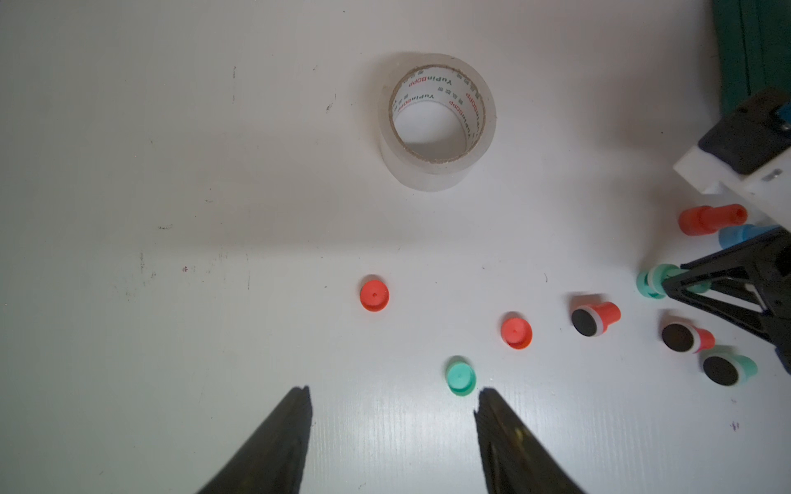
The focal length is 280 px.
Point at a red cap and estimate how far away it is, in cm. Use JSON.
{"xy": [374, 295], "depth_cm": 25.1}
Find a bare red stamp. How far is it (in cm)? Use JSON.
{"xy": [594, 319], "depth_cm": 23.6}
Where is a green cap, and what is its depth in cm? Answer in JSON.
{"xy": [460, 376], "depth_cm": 24.8}
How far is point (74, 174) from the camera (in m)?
0.254
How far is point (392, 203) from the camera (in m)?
0.263
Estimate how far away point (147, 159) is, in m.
0.258
